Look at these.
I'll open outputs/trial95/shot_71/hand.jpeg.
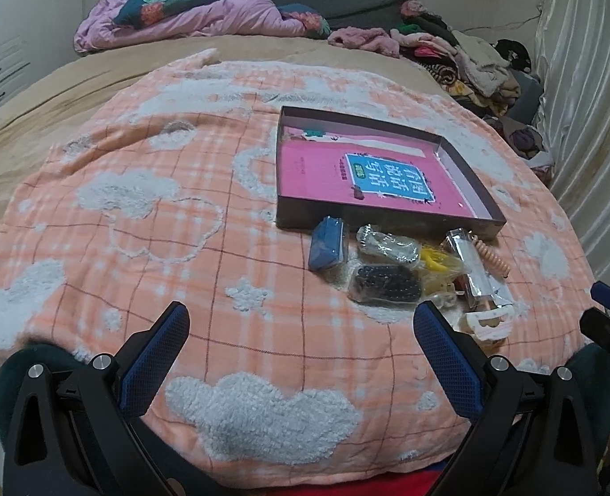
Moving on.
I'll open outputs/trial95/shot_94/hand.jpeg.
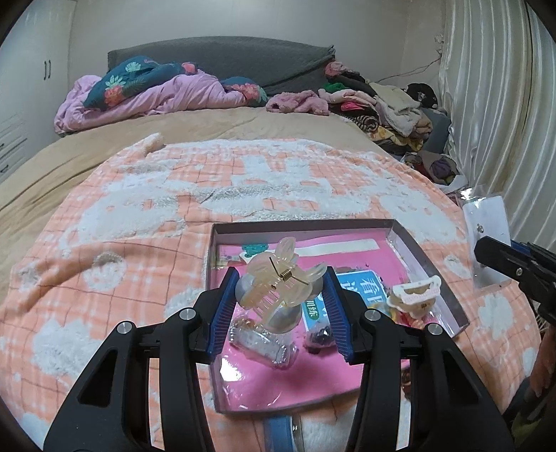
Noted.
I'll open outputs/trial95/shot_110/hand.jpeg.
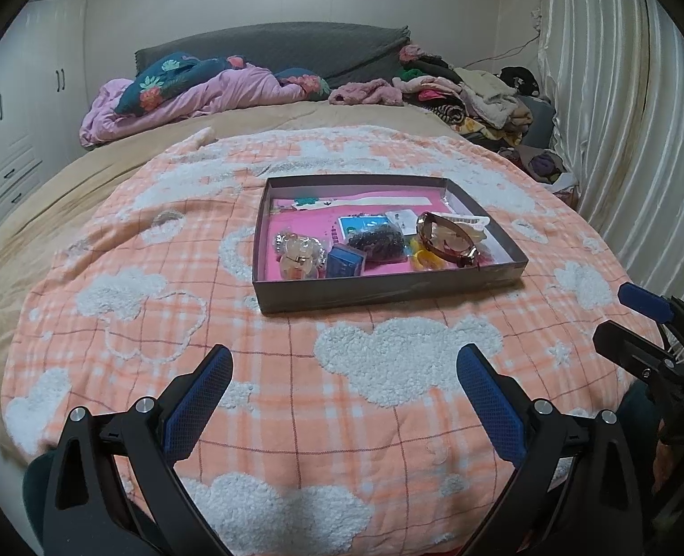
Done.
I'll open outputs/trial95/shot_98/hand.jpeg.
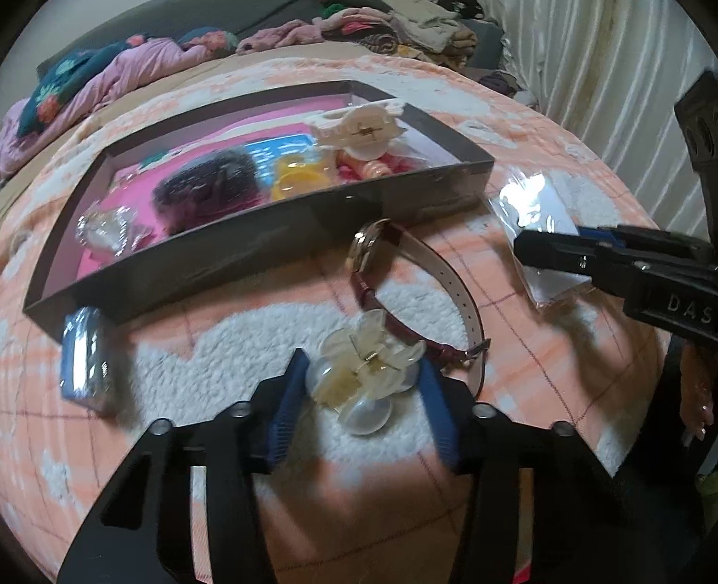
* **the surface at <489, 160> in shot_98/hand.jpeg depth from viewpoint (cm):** 15.6
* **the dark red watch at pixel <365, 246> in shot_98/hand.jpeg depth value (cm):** 13.2
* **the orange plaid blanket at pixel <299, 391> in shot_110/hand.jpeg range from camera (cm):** 20.0
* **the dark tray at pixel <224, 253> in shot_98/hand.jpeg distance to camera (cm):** 11.7
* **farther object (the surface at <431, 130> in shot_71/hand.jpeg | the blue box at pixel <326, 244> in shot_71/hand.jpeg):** surface at <431, 130> in shot_71/hand.jpeg
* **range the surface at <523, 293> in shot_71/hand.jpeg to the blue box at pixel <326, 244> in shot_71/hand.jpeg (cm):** 27.7
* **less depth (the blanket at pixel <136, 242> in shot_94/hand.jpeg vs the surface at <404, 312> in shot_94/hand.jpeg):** surface at <404, 312> in shot_94/hand.jpeg
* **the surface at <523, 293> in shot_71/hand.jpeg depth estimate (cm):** 27.0
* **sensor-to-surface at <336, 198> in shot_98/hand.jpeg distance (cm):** 12.2
